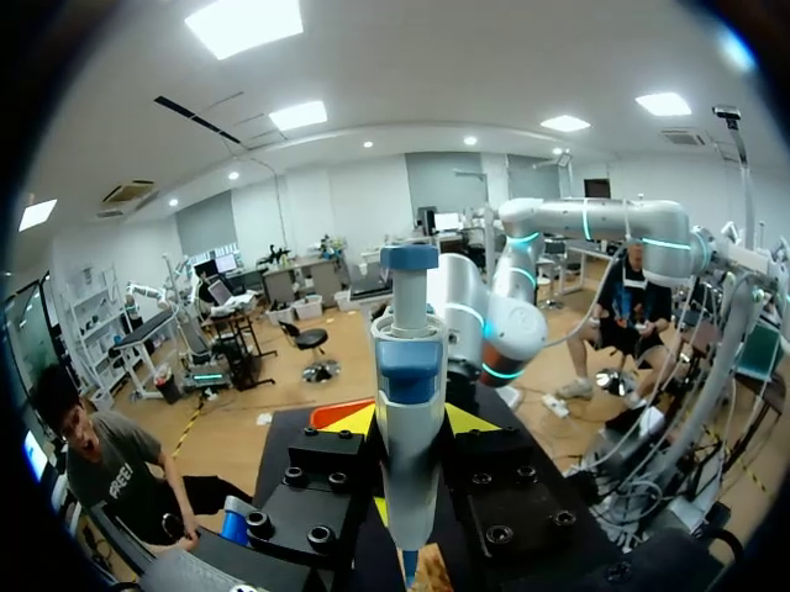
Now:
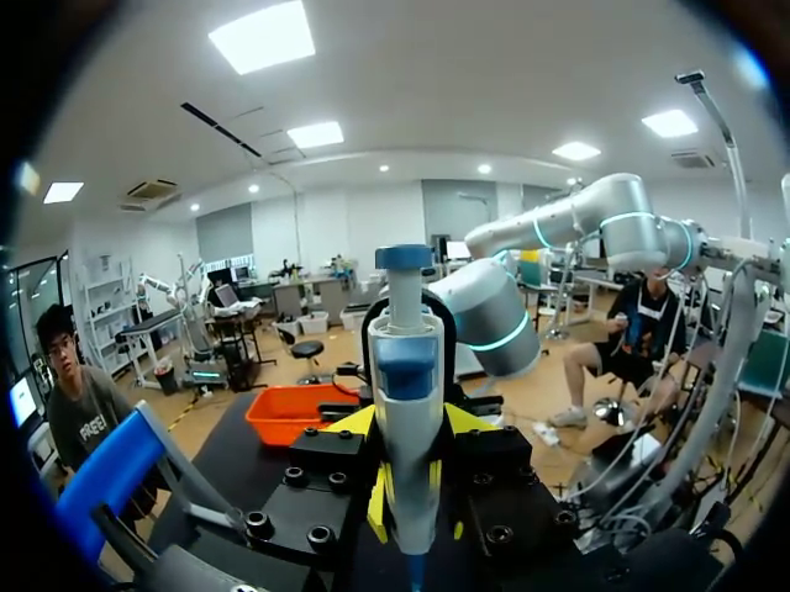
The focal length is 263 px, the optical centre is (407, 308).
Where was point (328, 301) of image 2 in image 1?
[321, 284]
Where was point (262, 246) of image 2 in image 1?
[245, 232]
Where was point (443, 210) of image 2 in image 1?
[428, 182]
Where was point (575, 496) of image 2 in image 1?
[592, 466]
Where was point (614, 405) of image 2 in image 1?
[614, 375]
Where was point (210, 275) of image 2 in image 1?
[196, 269]
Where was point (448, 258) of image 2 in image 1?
[436, 230]
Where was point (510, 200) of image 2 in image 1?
[494, 168]
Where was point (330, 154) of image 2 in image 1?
[312, 134]
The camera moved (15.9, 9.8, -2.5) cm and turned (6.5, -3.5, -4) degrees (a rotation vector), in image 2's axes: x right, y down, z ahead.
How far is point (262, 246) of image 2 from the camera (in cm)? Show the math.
Same point in image 1: (245, 232)
Lens distortion: too large to triangulate
Estimated depth ≈ 487.9 cm
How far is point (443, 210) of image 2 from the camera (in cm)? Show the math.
Same point in image 1: (428, 182)
Lens distortion: too large to triangulate
Estimated depth ≈ 523.1 cm
